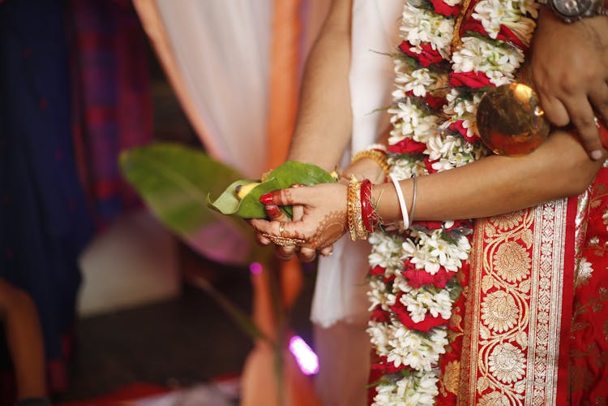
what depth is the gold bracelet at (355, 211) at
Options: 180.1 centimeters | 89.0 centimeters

89.0 centimeters

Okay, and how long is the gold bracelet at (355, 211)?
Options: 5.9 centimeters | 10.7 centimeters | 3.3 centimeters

5.9 centimeters

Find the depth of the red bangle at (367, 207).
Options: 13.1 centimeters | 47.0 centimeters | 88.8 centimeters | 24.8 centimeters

88.8 centimeters

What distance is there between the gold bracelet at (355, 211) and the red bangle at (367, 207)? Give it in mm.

12 millimeters

